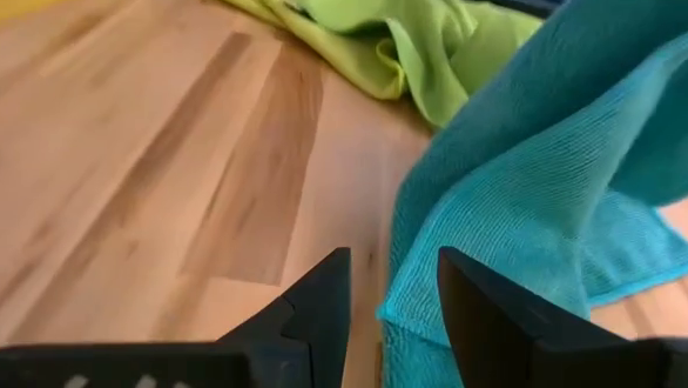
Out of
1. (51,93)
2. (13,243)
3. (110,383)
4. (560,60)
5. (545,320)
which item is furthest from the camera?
(51,93)

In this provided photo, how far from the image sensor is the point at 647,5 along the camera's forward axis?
0.388ft

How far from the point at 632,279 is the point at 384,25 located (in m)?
0.249

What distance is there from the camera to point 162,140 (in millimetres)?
221

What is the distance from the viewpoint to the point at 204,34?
0.319 metres

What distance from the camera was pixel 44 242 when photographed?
0.164m

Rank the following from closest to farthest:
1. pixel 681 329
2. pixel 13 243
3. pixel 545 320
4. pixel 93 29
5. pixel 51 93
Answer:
pixel 545 320, pixel 13 243, pixel 681 329, pixel 51 93, pixel 93 29

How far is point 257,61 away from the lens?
0.993ft

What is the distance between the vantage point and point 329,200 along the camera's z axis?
212mm

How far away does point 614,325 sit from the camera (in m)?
0.185

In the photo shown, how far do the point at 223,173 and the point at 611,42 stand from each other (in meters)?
0.184

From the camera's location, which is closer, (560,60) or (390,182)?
(560,60)

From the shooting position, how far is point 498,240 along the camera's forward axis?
16.2 centimetres

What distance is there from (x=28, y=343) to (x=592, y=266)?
0.848ft

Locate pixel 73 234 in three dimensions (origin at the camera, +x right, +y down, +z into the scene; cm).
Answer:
(-11.8, 1.8, 16.9)

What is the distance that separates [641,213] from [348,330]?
239 mm

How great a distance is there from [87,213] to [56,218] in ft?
0.038

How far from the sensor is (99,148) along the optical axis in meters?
0.208

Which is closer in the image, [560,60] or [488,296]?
[488,296]

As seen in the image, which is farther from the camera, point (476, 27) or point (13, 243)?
point (476, 27)

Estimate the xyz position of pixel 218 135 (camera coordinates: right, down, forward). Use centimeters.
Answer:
(-7.5, -3.5, 23.3)

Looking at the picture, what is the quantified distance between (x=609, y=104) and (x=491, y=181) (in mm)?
49

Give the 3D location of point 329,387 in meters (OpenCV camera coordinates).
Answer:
(-0.003, 0.037, 0.072)
